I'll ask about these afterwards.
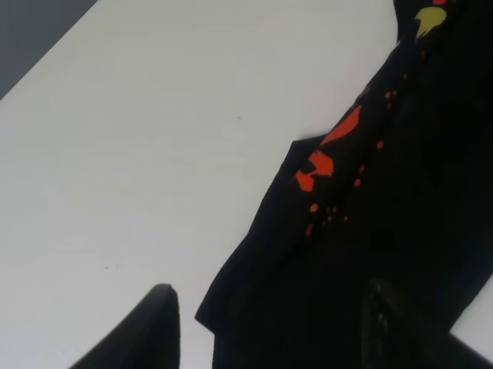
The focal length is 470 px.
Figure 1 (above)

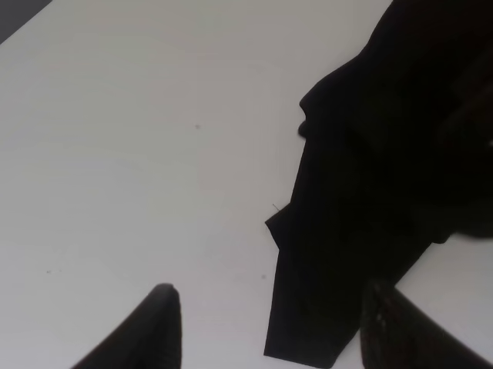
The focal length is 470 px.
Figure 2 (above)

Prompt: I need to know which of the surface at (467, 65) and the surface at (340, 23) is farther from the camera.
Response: I think the surface at (340, 23).

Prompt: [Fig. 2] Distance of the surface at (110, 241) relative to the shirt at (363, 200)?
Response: Just about 17.9 centimetres.

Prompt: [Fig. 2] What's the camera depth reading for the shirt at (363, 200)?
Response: The shirt at (363, 200) sits about 31.1 centimetres away.

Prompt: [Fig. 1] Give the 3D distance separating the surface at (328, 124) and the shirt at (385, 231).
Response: Close to 8.8 centimetres.

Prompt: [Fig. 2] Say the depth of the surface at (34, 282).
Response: 33.5 centimetres or so.

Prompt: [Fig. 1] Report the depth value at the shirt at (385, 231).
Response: It's about 29.6 centimetres away.

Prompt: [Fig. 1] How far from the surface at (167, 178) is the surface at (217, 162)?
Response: It comes to 4.1 centimetres.

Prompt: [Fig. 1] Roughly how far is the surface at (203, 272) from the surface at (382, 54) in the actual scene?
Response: 20.4 centimetres or so.

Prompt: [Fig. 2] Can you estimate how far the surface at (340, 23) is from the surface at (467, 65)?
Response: The distance is about 10.2 centimetres.

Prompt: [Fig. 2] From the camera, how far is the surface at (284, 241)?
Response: I'd say 32.0 centimetres.

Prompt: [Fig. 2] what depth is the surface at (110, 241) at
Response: 33.7 centimetres or so.

